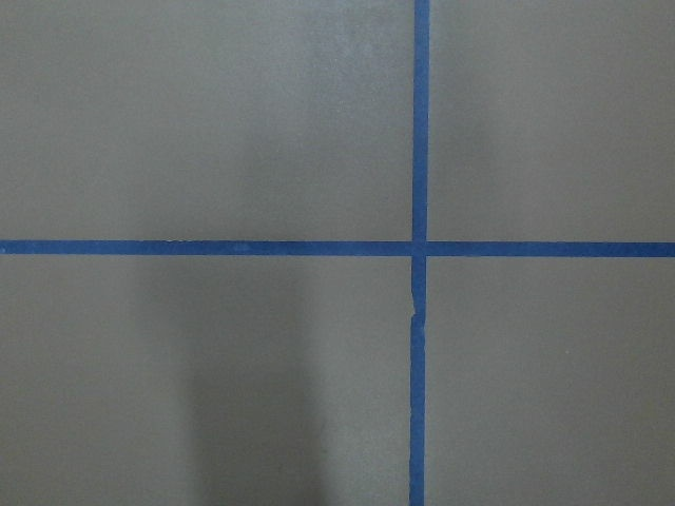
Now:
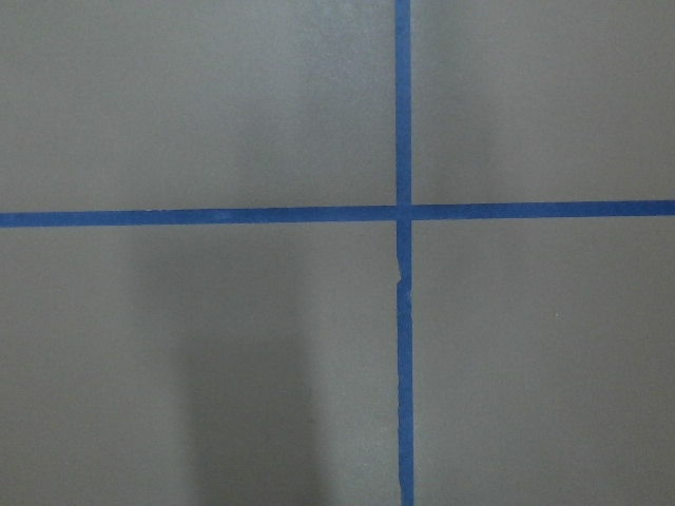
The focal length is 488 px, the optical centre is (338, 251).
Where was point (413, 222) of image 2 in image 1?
[428, 258]
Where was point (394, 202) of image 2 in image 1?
[410, 238]
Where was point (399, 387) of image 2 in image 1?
[410, 419]
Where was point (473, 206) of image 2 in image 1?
[486, 243]
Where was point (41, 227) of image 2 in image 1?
[59, 255]
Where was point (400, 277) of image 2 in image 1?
[414, 312]
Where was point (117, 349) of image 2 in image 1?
[132, 378]
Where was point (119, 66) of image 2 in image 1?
[141, 99]
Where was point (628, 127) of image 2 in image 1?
[636, 170]
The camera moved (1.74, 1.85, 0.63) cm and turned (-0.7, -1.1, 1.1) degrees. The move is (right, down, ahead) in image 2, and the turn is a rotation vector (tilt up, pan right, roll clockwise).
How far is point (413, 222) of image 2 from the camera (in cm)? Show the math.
Match in image 1: (428, 258)
Lens distortion: small
Corrected for the turn = (428, 258) rotated by (0.7, 1.1, -1.1) degrees = (438, 250)
Shift in y = 250 - 222 = 28 px
Pixels from centre = 250 - 251 = -1 px
Depth = (focal length * move down - pixels from centre * move ahead) / shift = (488 * 1.85 - (-1) * 0.63) / 28 = (902.8 - (-0.63)) / 28 = 903.43 / 28 = 32.3 cm
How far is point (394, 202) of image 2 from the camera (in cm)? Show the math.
Match in image 1: (410, 238)
Lens distortion: small
Corrected for the turn = (410, 238) rotated by (0.7, 1.1, -1.1) degrees = (419, 231)
Shift in y = 231 - 202 = 29 px
Pixels from centre = 231 - 251 = -20 px
Depth = (focal length * move down - pixels from centre * move ahead) / shift = (488 * 1.85 - (-20) * 0.63) / 29 = (902.8 - (-12.6)) / 29 = 915.4 / 29 = 31.6 cm
